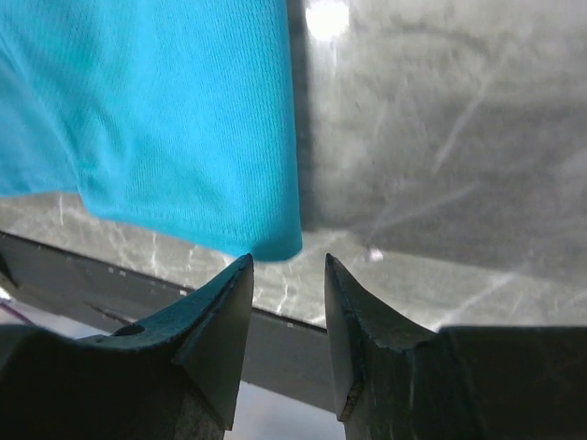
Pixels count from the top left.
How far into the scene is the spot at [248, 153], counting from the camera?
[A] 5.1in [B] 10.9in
A
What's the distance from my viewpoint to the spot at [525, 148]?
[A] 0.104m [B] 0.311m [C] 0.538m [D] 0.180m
A
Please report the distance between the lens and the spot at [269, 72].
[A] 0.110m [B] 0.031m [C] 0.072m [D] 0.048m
A
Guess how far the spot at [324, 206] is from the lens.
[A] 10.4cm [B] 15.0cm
B
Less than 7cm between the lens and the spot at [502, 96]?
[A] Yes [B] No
B
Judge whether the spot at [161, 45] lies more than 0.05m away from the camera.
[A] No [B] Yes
B
